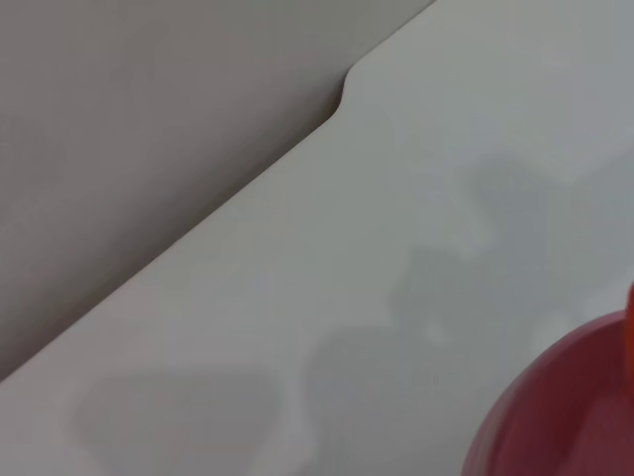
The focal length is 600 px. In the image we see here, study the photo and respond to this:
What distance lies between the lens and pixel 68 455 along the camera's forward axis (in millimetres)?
305

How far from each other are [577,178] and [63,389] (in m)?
0.346

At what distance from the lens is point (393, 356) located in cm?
33.6

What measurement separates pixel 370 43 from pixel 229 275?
9.13 inches

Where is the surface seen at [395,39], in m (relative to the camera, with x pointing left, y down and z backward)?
(-0.070, -0.164, -0.495)

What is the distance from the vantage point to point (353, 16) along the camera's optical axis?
0.437 metres

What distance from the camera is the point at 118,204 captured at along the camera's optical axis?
14.05 inches

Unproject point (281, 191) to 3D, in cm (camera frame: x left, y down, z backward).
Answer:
(1.9, -3.3, -40.4)

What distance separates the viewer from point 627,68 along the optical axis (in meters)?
0.476

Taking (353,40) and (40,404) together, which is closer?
(40,404)

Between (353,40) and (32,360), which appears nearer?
(32,360)

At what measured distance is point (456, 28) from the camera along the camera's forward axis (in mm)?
503

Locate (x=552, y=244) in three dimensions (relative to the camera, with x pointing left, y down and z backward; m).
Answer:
(-0.151, 0.002, -0.380)

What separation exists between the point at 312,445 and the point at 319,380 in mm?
35

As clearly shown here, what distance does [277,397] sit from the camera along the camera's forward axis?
1.058 ft

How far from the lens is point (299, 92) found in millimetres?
440

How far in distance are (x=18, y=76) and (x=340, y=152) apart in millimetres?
221

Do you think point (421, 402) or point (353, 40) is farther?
point (353, 40)

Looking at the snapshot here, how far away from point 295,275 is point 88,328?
0.123 meters

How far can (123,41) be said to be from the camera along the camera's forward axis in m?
0.289

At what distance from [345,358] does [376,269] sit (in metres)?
0.062
